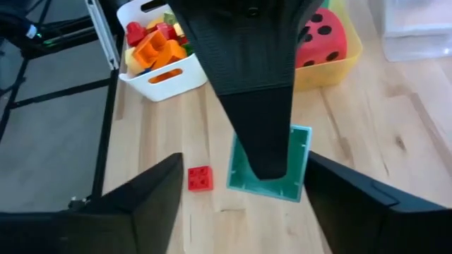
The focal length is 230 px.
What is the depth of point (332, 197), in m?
0.08
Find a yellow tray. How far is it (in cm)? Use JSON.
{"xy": [325, 74], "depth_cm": 32.5}
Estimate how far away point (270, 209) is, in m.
0.30
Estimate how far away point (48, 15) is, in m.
2.39
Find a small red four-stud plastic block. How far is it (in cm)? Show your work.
Location: (200, 173)
Endpoints: (199, 167), (201, 191)
Span in the image = √((201 − 199)² + (191 − 167)²) = 24 px
Actual span ≈ 3.3 cm
Depth = focal length × actual span / span in the image = 230 × 3.3 / 24 = 31.6 cm
